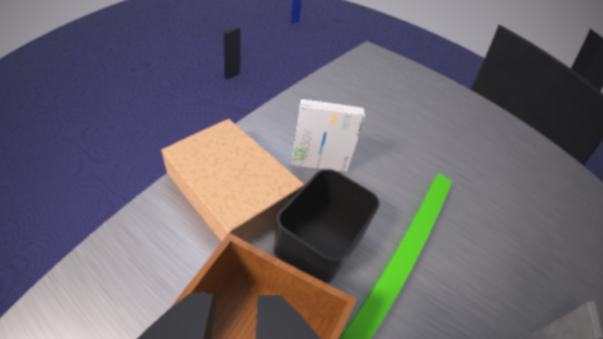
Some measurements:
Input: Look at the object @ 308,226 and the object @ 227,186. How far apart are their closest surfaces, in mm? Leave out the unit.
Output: 4
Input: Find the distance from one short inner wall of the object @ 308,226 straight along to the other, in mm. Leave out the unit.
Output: 77
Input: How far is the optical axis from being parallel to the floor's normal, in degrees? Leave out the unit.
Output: 45
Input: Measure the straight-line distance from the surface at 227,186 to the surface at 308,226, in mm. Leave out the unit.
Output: 82
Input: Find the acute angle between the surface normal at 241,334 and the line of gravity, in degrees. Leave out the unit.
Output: 0
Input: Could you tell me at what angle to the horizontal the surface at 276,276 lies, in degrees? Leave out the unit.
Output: 90
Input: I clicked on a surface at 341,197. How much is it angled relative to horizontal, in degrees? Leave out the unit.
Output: 90
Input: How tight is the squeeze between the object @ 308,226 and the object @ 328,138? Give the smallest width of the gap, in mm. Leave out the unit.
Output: 43
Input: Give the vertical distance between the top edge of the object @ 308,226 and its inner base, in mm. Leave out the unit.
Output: 42
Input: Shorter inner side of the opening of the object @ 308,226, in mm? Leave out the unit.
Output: 58
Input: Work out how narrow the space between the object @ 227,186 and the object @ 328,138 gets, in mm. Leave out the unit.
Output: 32
